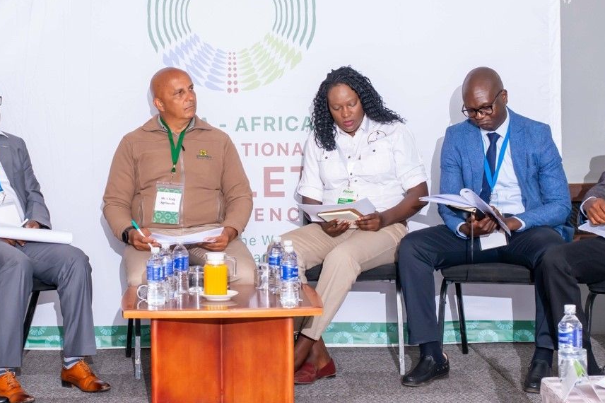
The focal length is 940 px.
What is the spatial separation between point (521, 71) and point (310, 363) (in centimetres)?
184

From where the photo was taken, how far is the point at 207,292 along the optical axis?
3406 millimetres

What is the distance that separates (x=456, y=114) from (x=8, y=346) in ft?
7.90

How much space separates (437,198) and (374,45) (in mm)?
1082

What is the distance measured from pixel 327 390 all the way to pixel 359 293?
3.23 ft

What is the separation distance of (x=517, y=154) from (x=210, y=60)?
1530 millimetres

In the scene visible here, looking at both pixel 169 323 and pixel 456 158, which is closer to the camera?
pixel 169 323

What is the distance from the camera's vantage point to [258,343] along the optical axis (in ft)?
11.2

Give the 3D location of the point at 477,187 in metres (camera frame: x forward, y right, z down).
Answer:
(4.31, 0.79, -0.06)

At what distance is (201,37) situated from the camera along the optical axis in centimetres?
460

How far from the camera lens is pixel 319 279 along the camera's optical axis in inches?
157

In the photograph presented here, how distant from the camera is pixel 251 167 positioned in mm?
4650

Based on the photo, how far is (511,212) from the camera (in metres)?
4.30

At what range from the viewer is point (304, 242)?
4206 mm

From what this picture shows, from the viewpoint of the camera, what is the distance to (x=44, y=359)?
4.42 m

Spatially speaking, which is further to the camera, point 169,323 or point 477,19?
point 477,19

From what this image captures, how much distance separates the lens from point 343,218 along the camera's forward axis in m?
4.04

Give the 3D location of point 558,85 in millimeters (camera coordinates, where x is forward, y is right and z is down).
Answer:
(4705, 1259, -572)

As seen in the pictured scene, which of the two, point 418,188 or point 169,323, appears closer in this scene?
point 169,323

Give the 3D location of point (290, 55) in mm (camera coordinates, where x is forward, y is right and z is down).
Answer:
(4631, -61, -725)

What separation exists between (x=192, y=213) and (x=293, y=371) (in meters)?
1.05
